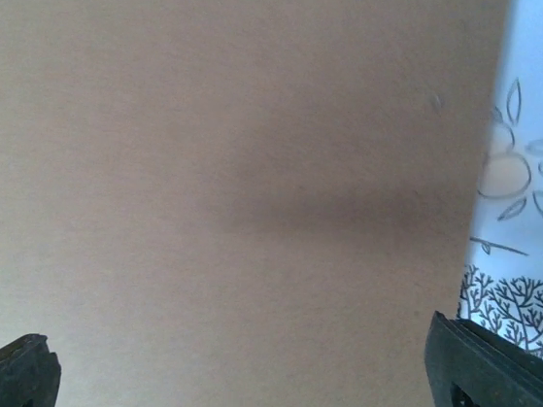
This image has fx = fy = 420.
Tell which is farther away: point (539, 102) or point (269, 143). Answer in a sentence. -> Point (269, 143) sits farther back.
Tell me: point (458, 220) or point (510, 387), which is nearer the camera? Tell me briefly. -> point (510, 387)
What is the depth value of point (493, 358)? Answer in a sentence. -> Point (493, 358) sits about 74 millimetres away.
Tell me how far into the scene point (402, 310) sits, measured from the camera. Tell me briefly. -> 122 millimetres, roughly.
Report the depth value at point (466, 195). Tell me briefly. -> 113 millimetres.
